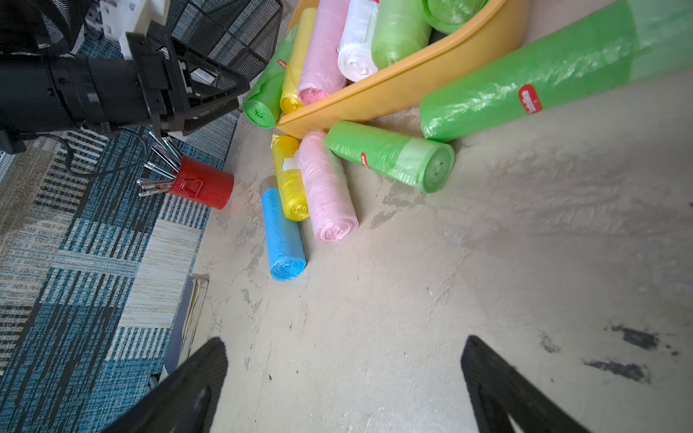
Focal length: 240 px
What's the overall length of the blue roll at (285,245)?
roughly 13.0 centimeters
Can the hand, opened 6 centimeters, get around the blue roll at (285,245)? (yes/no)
yes
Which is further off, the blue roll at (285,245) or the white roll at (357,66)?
the blue roll
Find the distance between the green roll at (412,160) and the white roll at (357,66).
roughly 11.8 centimeters
